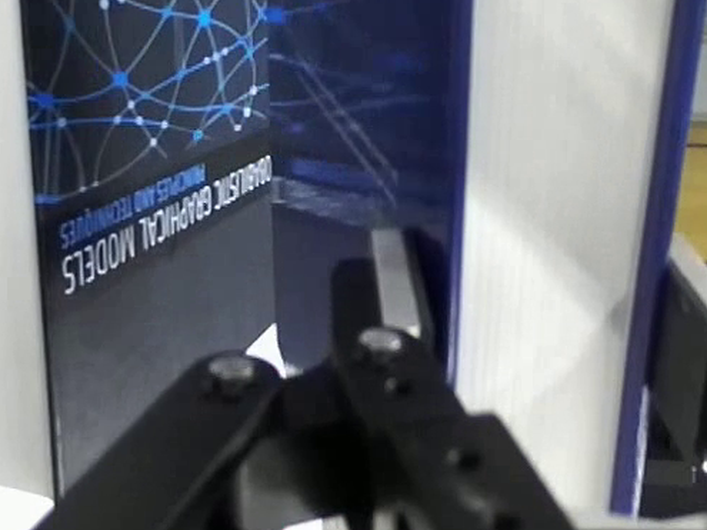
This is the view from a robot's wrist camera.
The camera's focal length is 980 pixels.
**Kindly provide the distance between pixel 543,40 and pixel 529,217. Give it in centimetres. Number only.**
2.7

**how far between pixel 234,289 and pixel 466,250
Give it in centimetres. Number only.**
26.8

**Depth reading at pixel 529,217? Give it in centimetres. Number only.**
14.7

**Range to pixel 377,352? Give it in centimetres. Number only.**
12.2

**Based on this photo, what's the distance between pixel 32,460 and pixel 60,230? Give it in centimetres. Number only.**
7.2

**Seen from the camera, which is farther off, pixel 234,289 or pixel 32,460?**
pixel 234,289

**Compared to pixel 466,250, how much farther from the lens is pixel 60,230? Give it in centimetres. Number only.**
13.1

